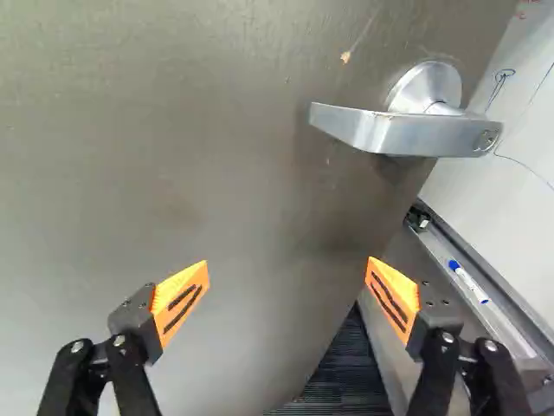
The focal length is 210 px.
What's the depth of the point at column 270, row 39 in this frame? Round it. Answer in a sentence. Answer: Its depth is about 13 centimeters.
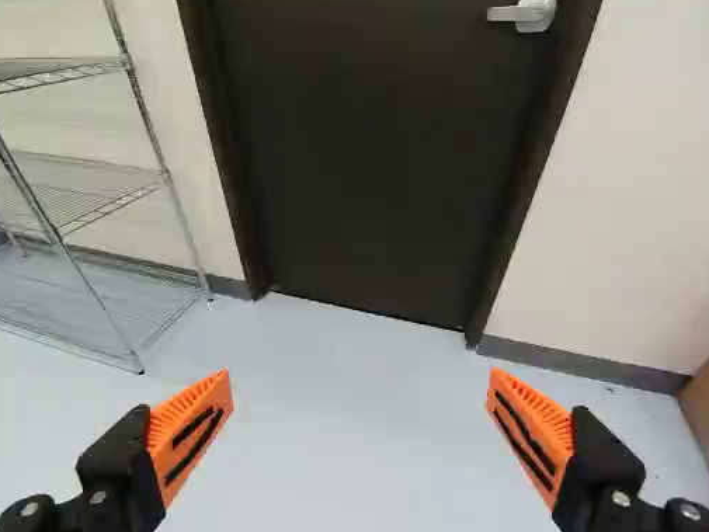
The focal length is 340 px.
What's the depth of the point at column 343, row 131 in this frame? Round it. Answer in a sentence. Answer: Its depth is about 106 centimeters.
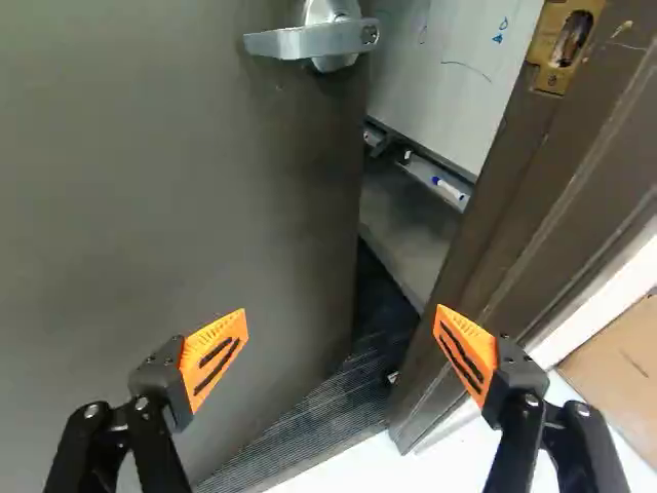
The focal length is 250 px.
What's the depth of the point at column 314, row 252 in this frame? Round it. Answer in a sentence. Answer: Its depth is about 51 centimeters.
